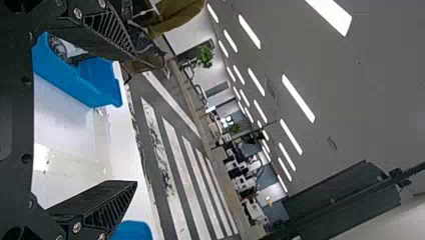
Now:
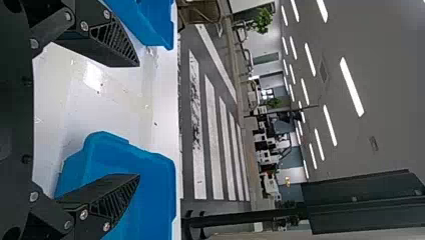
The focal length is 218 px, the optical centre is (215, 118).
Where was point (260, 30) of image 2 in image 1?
[205, 65]
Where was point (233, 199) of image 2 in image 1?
[221, 237]
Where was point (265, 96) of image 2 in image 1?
[225, 124]
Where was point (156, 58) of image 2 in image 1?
[107, 117]
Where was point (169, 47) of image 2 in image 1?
[119, 104]
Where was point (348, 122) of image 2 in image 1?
[305, 129]
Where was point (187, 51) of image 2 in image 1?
[139, 99]
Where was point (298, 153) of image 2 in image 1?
[270, 170]
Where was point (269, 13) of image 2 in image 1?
[209, 49]
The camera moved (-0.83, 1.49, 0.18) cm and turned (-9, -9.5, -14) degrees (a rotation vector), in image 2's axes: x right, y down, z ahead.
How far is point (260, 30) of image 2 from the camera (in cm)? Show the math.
Match in image 1: (205, 65)
Lens distortion: small
Corrected for the turn = (205, 65) rotated by (9, 9.5, 14) degrees = (260, 30)
Shift in x = 260 − 260 = 0 px, too small to triangulate
Depth by eye ≈ 726.6 cm
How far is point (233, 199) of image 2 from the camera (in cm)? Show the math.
Match in image 1: (221, 237)
Lens distortion: small
Corrected for the turn = (221, 237) rotated by (9, 9.5, 14) degrees = (232, 199)
Shift in x = 232 − 233 = -1 px, too small to triangulate
Depth by eye ≈ 443.6 cm
